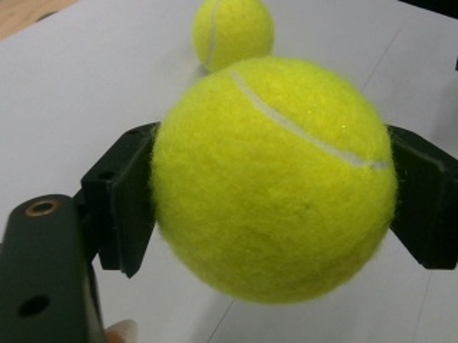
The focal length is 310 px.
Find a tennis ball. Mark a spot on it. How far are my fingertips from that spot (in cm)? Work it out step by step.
Where the fingertips would meet: at (259, 158), depth ≈ 10.8 cm
Tennis ball: at (272, 180), depth ≈ 7.1 cm
Ahead = object depth − fingertip depth = 7.1 − 10.8 = -3.7 cm
Right of the fingertips ≈ 0.1 cm
Down from the fingertips ≈ 0.7 cm
Total distance = √(ahead² + right² + down²) = √((-3.7)² + 0.1² + 0.7²) = 3.8 cm
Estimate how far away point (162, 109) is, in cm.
24.7
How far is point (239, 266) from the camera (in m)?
0.077
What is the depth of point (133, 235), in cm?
8.3
